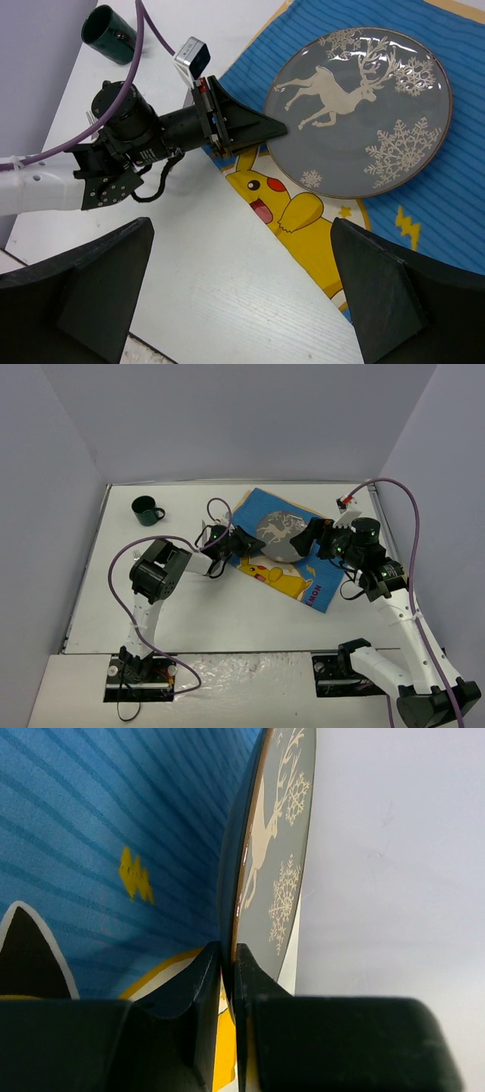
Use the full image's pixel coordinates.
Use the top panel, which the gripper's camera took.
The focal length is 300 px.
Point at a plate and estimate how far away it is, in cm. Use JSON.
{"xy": [364, 113], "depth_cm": 36.5}
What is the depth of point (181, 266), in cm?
47.1
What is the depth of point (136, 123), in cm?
34.0
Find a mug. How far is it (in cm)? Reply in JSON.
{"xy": [110, 34], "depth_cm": 58.6}
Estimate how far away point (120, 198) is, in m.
0.386
